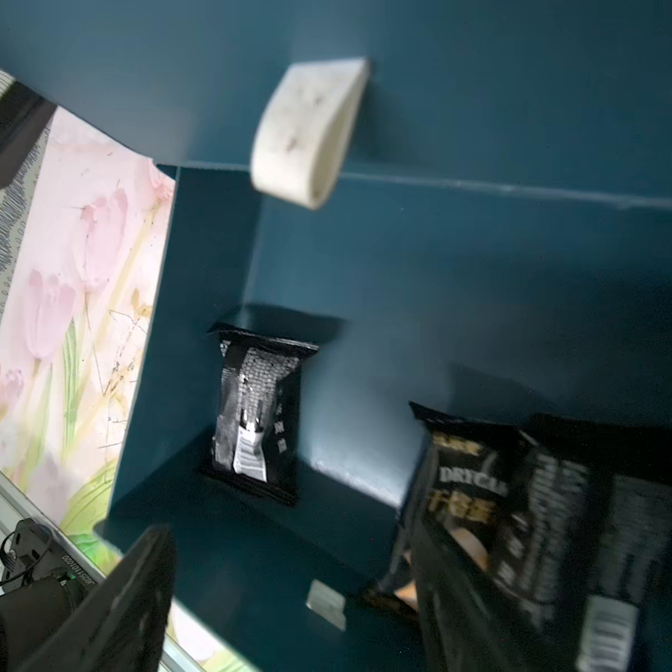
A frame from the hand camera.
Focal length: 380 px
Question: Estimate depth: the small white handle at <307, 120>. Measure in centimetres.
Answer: 6.1 cm.

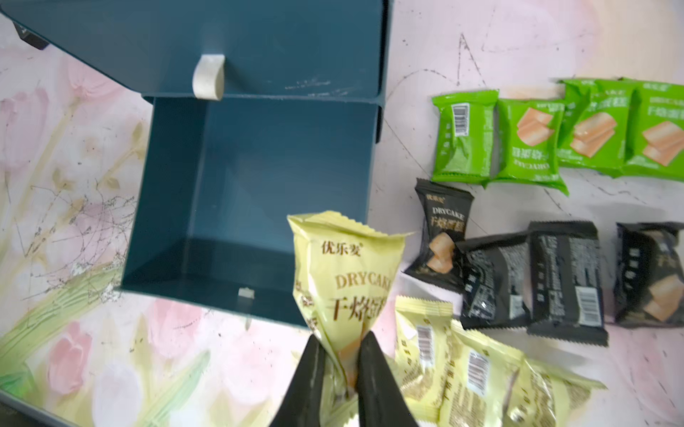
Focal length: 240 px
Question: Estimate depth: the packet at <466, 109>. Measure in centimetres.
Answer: 20.4 cm.

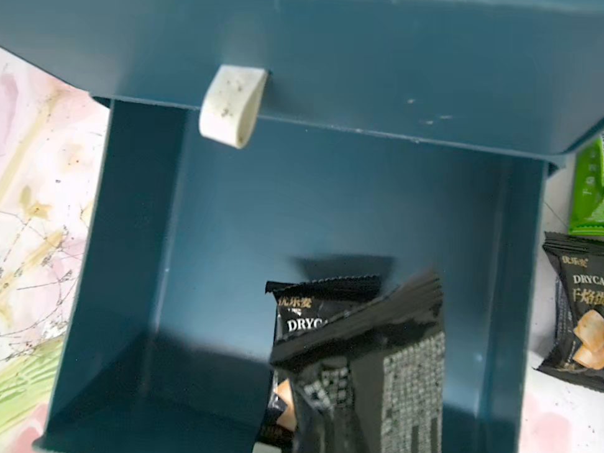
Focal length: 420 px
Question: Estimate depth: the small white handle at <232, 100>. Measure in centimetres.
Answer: 11.4 cm.

